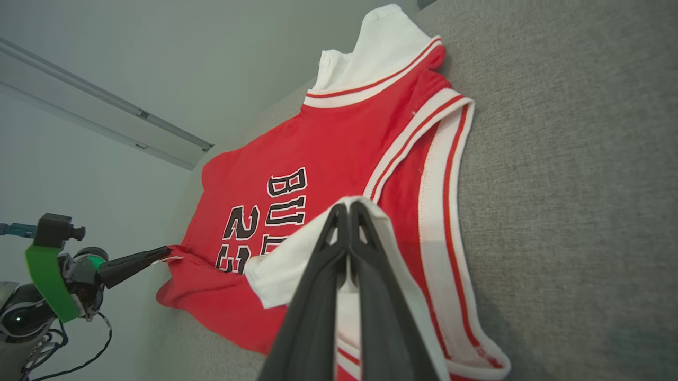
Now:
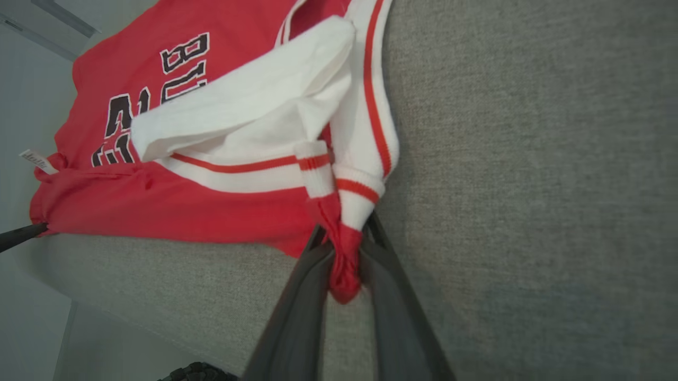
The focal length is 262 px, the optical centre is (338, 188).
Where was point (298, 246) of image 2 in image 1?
out of view
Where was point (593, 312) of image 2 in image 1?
out of view
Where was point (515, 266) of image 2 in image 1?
out of view
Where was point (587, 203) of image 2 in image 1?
out of view
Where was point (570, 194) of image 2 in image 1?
out of view
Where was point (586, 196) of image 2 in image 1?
out of view
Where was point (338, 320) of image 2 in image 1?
out of view
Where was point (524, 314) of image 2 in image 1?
out of view
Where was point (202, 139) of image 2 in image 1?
out of view
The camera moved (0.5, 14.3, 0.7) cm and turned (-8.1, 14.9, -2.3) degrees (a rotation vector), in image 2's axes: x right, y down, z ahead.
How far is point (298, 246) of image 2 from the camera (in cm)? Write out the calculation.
In image 1: out of view, so can't triangulate
Depth ~ 12.2 cm
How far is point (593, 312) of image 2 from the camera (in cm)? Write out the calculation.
In image 1: out of view, so can't triangulate
Depth ~ 7.7 cm
